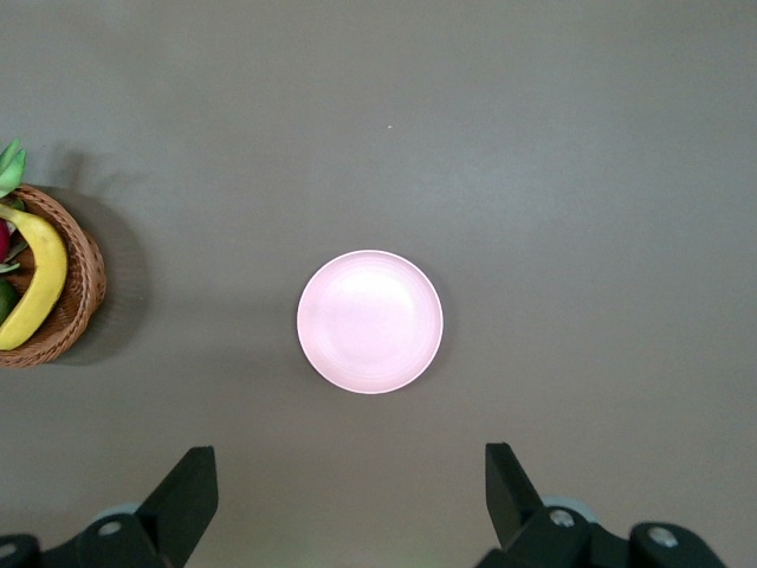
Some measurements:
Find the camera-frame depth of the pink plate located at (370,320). The depth is 63.1 cm.
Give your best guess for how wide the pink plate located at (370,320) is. roughly 19.8 cm
